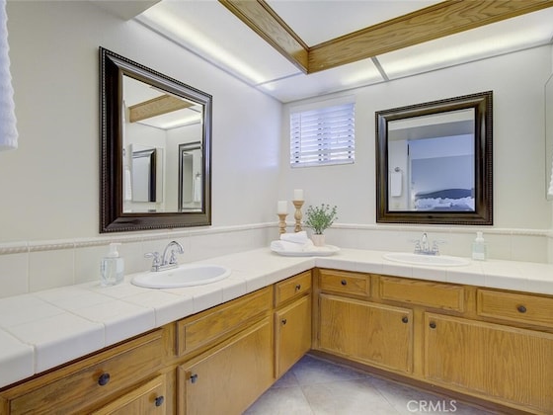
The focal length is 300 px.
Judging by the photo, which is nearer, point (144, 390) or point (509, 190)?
point (144, 390)

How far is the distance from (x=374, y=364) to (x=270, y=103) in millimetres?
2277

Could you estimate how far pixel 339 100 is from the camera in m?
2.69

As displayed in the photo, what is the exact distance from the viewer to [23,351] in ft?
2.34

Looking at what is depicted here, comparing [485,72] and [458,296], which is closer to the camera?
[458,296]

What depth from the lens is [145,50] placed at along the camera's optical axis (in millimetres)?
1640

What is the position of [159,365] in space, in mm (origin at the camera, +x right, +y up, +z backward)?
(-435, -584, -1075)

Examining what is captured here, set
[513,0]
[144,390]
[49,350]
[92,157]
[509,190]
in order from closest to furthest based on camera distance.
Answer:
[49,350]
[144,390]
[92,157]
[513,0]
[509,190]

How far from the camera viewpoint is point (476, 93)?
2.18m

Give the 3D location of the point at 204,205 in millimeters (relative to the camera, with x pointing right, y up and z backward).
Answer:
(-505, 17, -2046)

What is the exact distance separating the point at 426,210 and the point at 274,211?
129cm

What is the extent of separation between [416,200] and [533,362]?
1173 mm

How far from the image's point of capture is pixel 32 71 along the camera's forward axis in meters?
1.19

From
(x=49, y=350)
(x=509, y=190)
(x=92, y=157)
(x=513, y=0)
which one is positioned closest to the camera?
(x=49, y=350)

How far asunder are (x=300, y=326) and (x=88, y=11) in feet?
7.06

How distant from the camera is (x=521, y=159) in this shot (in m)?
2.07

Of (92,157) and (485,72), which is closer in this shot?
(92,157)

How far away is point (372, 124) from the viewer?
255 centimetres

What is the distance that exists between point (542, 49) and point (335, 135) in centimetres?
145

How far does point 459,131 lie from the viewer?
2224 mm

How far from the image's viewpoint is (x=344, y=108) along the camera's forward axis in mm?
2689

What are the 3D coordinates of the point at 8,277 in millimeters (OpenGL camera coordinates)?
(-1070, -278, -1127)

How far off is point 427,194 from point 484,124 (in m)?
0.59
